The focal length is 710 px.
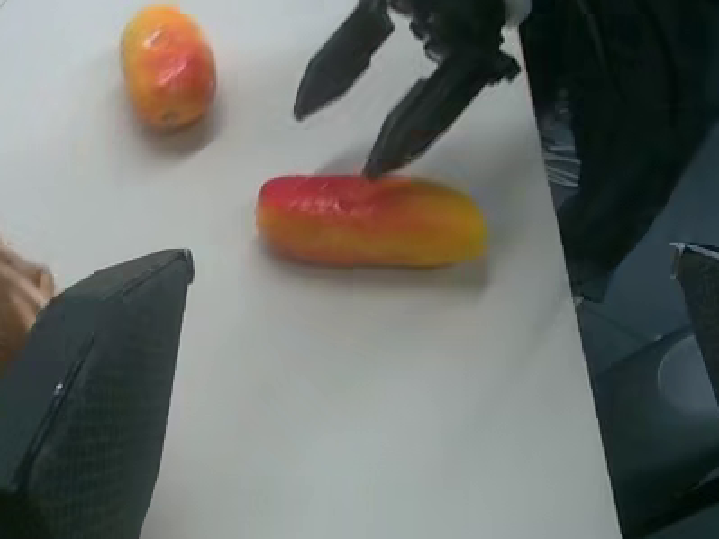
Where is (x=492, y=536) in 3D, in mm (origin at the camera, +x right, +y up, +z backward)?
(50, -102, -279)

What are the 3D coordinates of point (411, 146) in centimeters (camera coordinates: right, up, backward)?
(2.4, 5.8, -33.6)

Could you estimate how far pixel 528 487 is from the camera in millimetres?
294

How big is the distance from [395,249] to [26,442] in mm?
289

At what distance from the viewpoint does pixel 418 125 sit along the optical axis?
33.1cm

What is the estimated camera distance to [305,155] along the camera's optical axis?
41.8 centimetres

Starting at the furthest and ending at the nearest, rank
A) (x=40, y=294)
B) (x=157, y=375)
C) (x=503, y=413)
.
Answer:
(x=503, y=413), (x=40, y=294), (x=157, y=375)

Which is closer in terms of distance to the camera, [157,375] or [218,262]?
[157,375]

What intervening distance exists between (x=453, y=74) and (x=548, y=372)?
0.470ft

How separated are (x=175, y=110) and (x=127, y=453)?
0.356m

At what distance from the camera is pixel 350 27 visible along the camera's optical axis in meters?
0.366

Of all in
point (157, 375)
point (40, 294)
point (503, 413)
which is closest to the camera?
point (157, 375)

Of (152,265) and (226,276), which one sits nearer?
(152,265)

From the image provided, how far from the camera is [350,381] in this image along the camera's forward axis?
1.052ft

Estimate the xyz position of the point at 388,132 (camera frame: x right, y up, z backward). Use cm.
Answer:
(1.3, 6.5, -33.6)

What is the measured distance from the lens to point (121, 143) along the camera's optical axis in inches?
16.68

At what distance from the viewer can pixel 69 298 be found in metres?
0.078

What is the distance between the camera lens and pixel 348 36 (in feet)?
1.207

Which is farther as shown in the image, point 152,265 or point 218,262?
point 218,262

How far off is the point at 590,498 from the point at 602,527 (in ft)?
0.038

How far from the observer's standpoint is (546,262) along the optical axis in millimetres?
376
